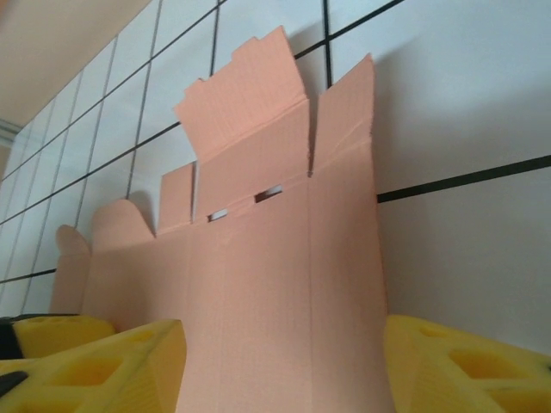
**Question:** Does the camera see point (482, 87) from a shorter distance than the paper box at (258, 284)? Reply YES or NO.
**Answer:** YES

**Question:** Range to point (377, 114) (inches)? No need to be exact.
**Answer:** 6

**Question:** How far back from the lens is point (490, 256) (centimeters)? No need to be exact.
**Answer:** 11

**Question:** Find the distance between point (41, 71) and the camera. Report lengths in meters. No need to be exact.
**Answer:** 0.55

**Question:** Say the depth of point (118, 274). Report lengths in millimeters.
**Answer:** 266

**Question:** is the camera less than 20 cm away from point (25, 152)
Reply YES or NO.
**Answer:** NO

